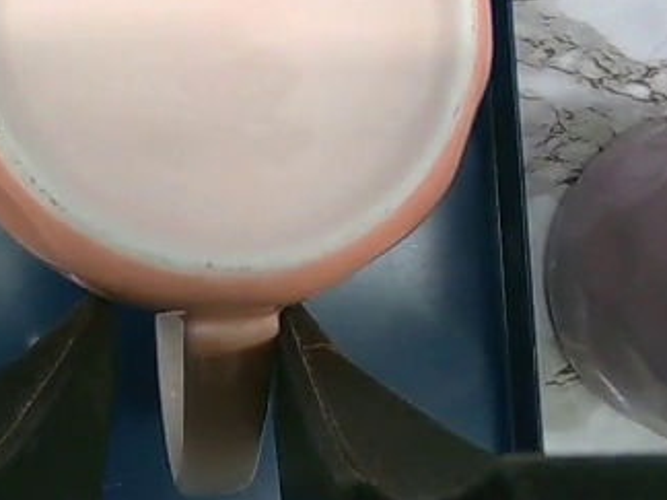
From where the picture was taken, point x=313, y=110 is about 0.109 meters away.
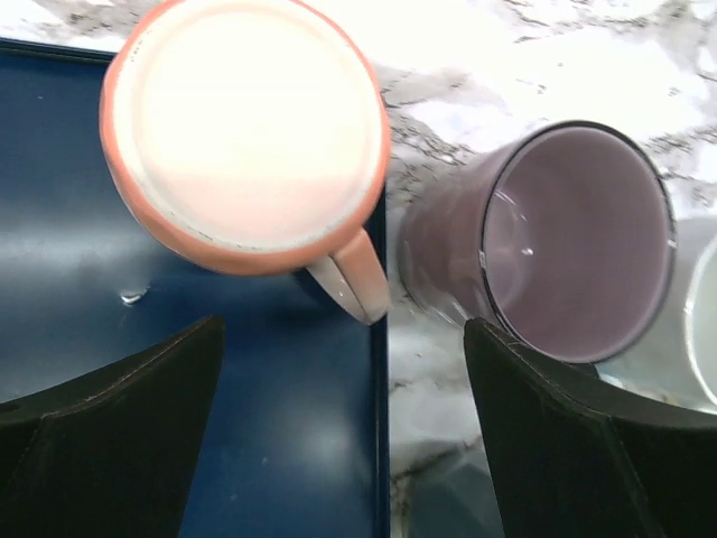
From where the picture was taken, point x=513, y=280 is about 0.235 meters away.
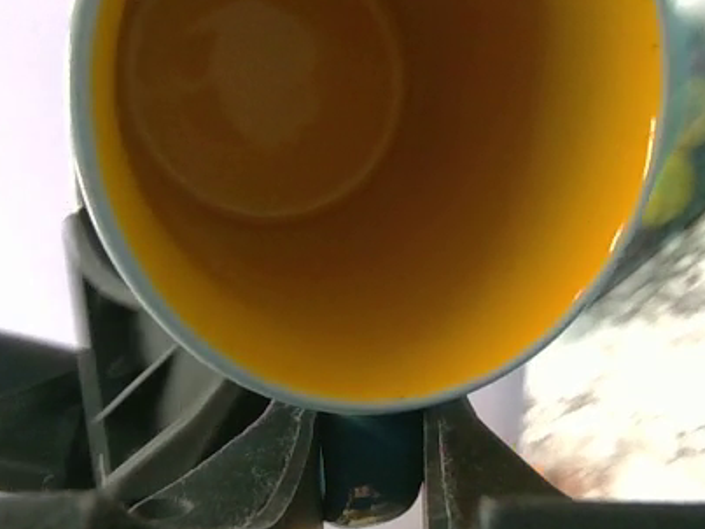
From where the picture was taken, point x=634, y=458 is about 0.576 meters away.
